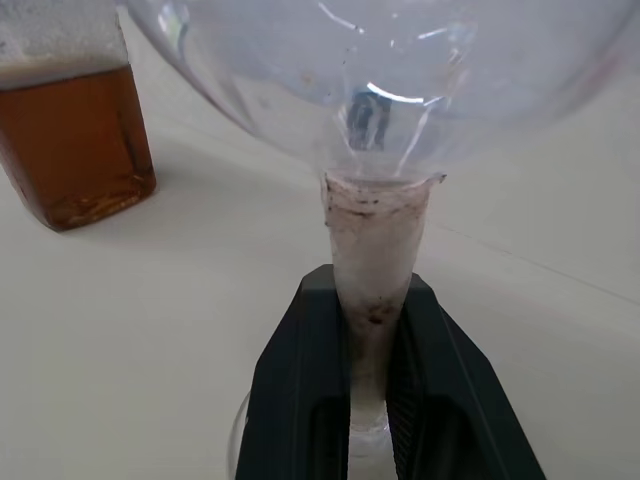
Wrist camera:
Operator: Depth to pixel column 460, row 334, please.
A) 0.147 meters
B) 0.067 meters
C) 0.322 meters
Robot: B) 0.067 meters
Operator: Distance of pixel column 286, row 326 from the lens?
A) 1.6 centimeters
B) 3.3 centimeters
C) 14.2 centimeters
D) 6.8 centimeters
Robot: D) 6.8 centimeters
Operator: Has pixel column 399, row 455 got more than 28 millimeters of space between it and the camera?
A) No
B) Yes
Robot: B) Yes
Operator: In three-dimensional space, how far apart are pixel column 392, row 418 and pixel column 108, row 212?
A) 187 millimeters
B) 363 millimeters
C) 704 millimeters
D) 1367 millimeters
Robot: A) 187 millimeters
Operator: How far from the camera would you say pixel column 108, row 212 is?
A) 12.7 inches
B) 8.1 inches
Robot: B) 8.1 inches
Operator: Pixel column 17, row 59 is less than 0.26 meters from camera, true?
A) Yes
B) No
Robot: A) Yes
